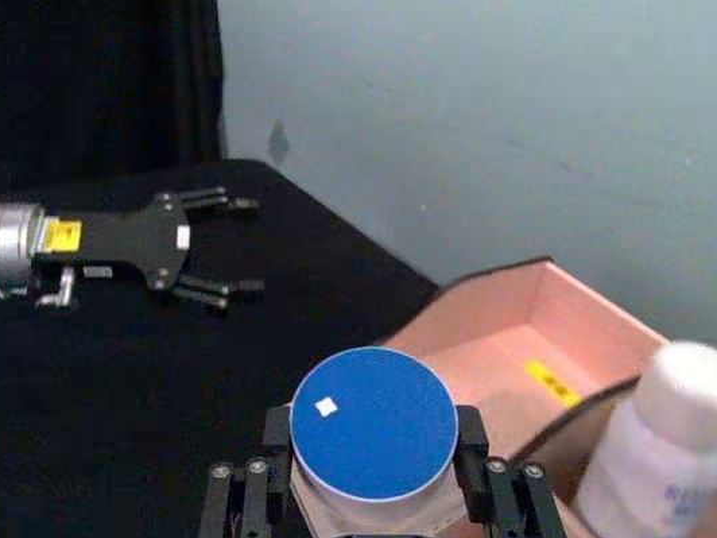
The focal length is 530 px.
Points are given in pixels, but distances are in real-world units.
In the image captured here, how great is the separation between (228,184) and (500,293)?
1.777 ft

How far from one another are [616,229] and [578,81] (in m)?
0.114

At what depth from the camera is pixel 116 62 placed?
2.783 feet

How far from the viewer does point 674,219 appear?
36.3cm

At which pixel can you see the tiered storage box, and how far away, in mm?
[524,329], 392 mm

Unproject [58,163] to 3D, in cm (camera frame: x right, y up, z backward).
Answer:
(-49.8, 17.5, -86.4)

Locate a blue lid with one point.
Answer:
[376, 421]

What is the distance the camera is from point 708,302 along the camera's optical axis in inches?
14.18

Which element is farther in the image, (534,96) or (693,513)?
(534,96)

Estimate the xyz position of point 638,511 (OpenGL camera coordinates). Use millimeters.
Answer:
(112, -97, -215)

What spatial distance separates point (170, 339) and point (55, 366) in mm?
94

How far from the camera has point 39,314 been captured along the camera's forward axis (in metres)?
0.497

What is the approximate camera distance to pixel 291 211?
72.7 cm

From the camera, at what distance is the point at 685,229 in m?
0.360

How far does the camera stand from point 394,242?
64.4cm

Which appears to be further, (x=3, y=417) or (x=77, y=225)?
(x=3, y=417)

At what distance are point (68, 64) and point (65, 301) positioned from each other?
2.121 ft

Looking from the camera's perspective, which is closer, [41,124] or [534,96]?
[534,96]

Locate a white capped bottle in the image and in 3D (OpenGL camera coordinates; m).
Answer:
(671, 455), at (0.117, -0.070, -0.201)

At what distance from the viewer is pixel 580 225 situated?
1.399 ft
